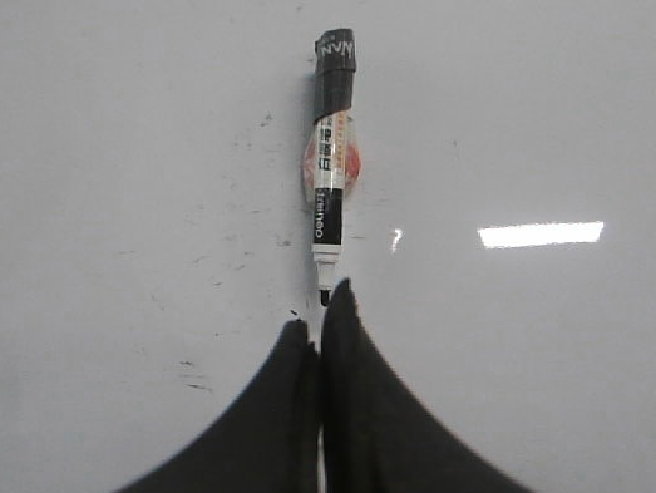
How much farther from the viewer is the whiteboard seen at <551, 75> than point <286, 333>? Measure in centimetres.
20.6 centimetres
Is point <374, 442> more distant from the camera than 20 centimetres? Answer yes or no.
no
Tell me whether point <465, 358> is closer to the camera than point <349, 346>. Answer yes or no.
no
